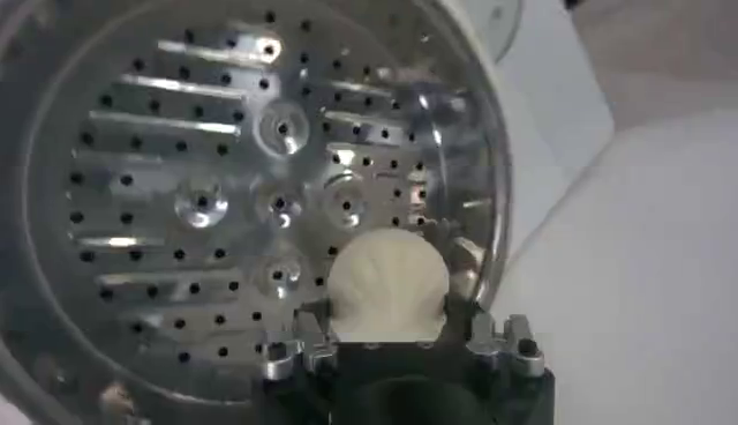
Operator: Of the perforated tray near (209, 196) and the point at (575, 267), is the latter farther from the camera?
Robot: Yes
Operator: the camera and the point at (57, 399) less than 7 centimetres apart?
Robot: No
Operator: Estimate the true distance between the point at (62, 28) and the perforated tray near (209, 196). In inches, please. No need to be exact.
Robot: The distance is about 4 inches.
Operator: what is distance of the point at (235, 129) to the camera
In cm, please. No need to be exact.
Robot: Maybe 25 centimetres.
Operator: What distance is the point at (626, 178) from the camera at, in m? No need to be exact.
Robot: It's about 0.55 metres away.
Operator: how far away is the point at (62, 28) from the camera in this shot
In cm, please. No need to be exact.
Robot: About 19 centimetres.
